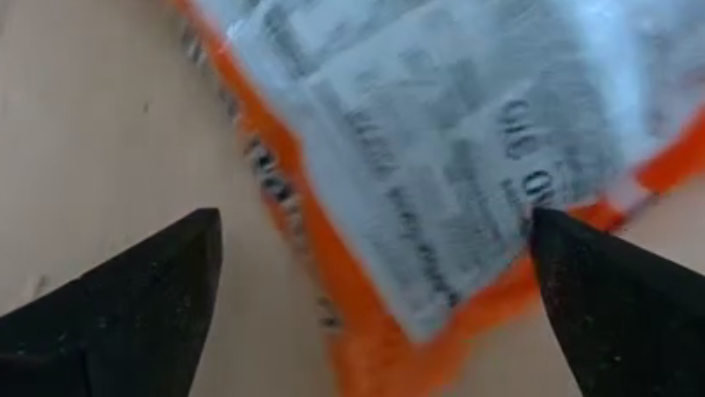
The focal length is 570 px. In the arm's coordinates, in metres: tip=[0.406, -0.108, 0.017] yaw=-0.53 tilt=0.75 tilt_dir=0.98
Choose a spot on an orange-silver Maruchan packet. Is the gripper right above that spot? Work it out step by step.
Orange-silver Maruchan packet: at (485, 44)
Where the gripper would land: (361, 251)
Offset right in the image ~ 0.017 m
Offset up in the image ~ 0.028 m
Image right, in the arm's axes = (cos(yaw), sin(yaw)) = (cos(-0.53), sin(-0.53)) = (0.863, -0.506)
Image up, in the arm's axes = (-sin(yaw), cos(yaw)) = (0.506, 0.863)
Move = offset right * image right + offset up * image up = 0.017 * (0.863, -0.506) + 0.028 * (0.506, 0.863) = (0.029, 0.016) m
New position = tip + move = (0.406, -0.108) + (0.029, 0.016) = (0.435, -0.092) m
Distance to move = sqrt(0.029**2 + 0.016**2) = 0.033 m
Lined up (within 0.02 m)? 0.033 >= 0.02, so no
